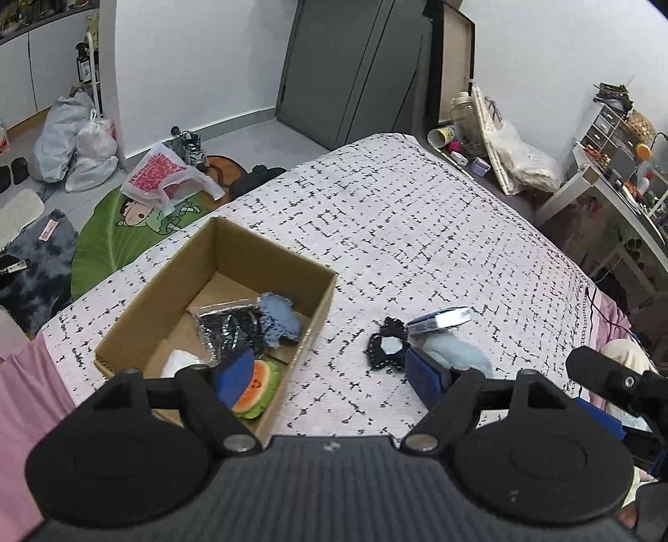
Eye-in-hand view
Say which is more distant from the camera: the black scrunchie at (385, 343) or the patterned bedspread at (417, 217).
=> the patterned bedspread
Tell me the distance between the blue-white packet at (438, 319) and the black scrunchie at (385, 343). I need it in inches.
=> 2.7 in
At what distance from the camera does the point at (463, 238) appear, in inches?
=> 21.4 in
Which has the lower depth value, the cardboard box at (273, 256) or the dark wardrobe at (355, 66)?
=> the cardboard box
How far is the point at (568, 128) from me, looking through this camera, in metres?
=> 0.754 m
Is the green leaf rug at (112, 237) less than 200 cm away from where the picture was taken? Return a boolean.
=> true
